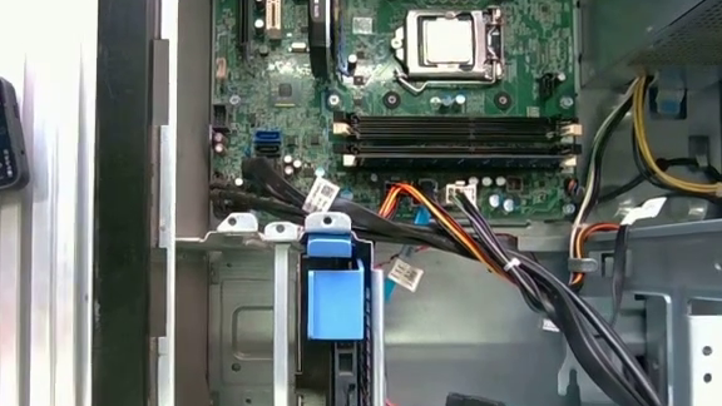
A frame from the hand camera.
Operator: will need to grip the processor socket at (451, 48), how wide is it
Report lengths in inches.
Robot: ~1.9 inches
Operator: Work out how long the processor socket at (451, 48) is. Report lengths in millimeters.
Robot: ~74 millimeters
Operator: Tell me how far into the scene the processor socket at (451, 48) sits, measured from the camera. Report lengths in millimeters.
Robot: ~329 millimeters
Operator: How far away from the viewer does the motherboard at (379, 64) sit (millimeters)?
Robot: ~332 millimeters
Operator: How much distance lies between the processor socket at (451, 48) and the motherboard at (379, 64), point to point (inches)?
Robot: ~1.9 inches
